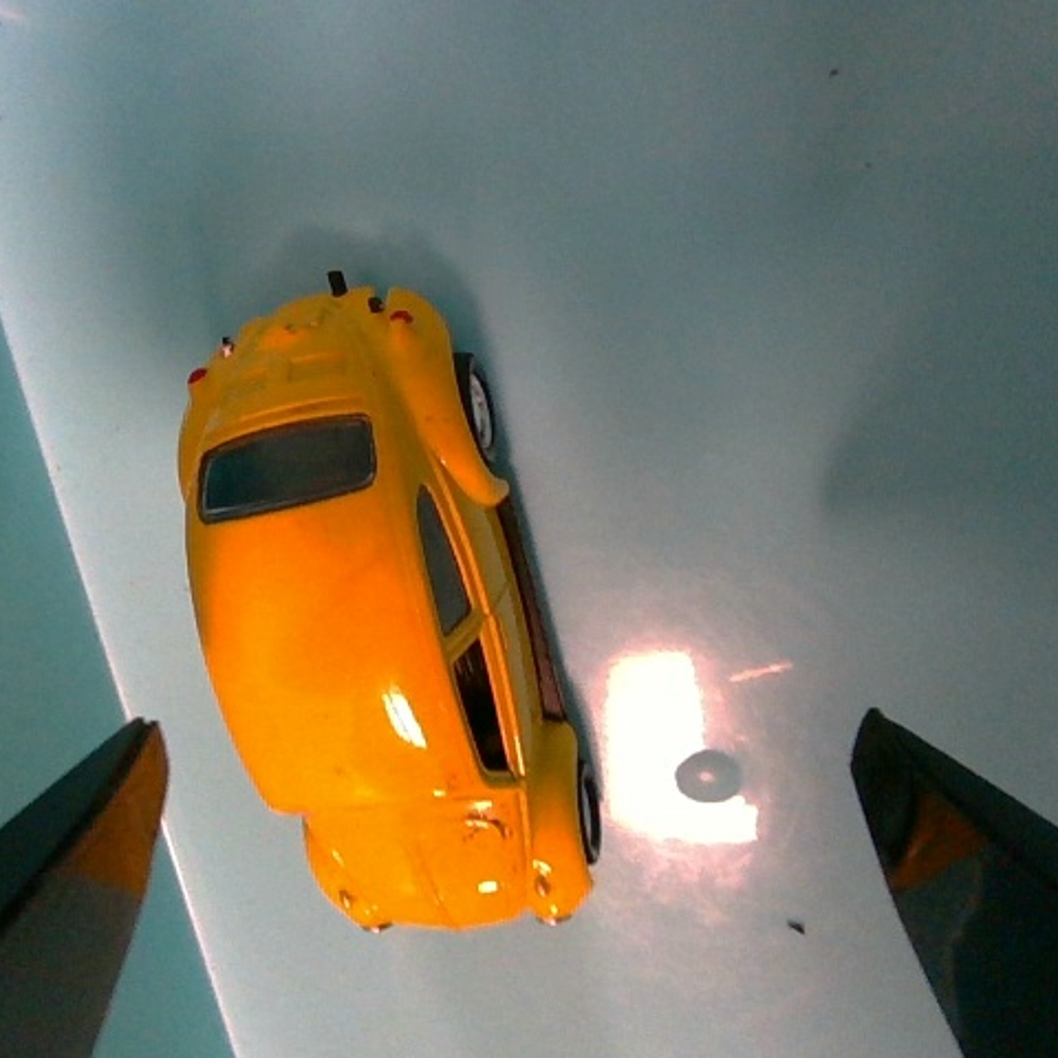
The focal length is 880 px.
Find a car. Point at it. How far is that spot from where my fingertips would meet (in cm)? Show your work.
Where the fingertips would meet: at (493, 727), depth ≈ 10.2 cm
Car: at (375, 640), depth ≈ 10.7 cm
Forward = object depth - fingertip depth = 10.7 - 10.2 = 0.5 cm
Right of the fingertips ≈ -1.4 cm
Down from the fingertips ≈ -0.9 cm
Total distance = sqrt(forward^2 + right^2 + down^2) = sqrt(0.5^2 + (-1.4)^2 + (-0.9)^2) = 1.7 cm
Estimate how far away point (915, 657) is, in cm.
13.5
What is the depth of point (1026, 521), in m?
0.126
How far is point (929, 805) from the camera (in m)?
0.087
